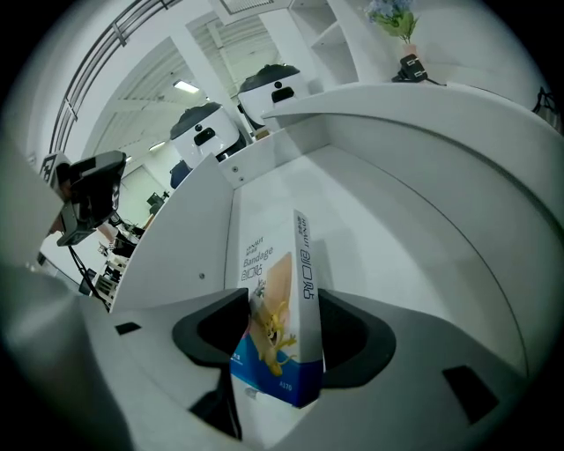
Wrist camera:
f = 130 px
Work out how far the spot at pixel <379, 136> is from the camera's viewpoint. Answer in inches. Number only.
5.6
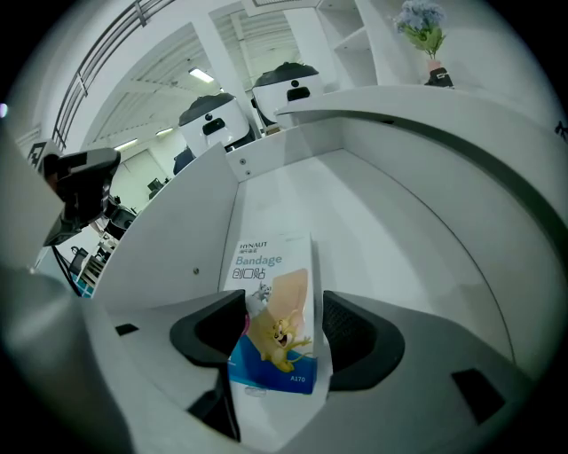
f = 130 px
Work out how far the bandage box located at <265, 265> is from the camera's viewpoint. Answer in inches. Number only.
4.8
